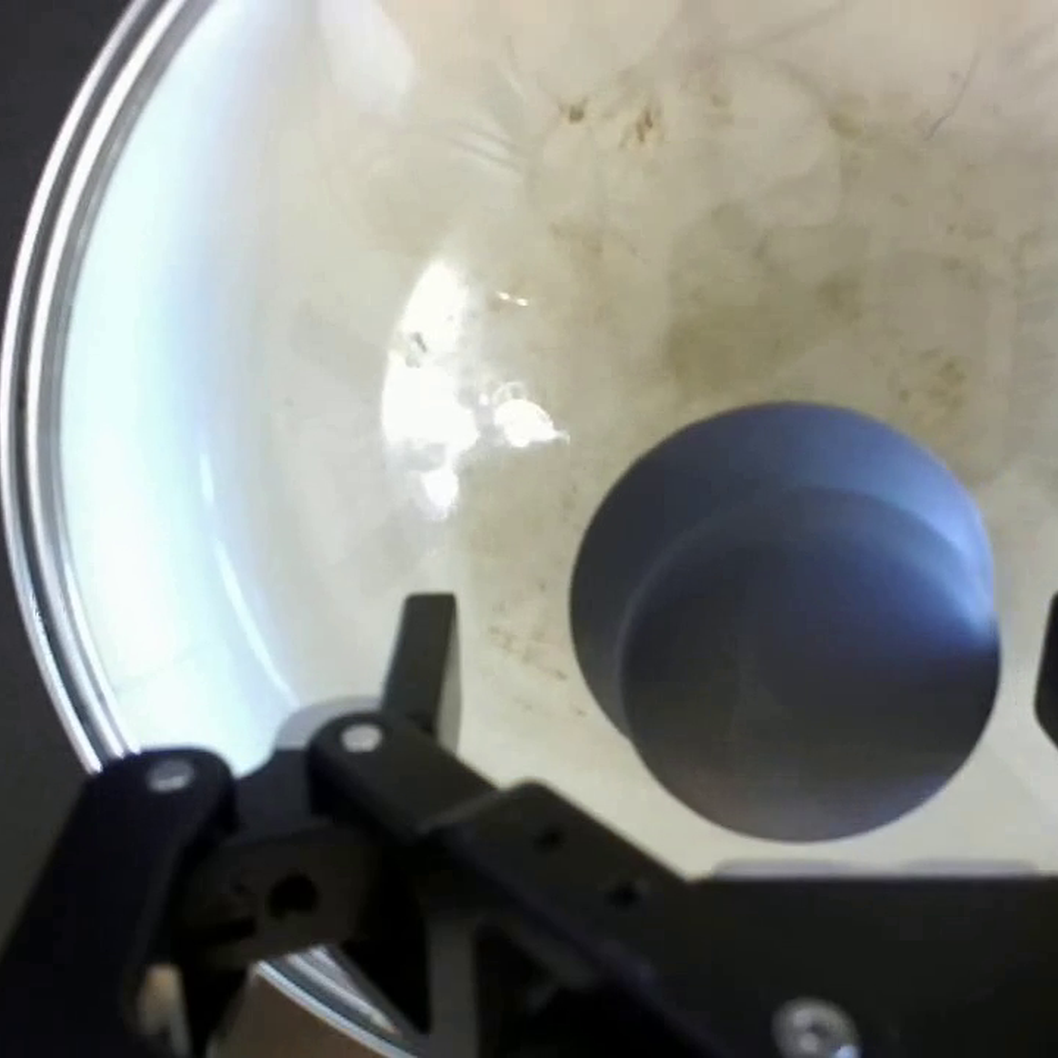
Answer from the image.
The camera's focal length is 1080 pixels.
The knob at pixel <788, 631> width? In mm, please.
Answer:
60 mm
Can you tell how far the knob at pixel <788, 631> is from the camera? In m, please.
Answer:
0.145 m
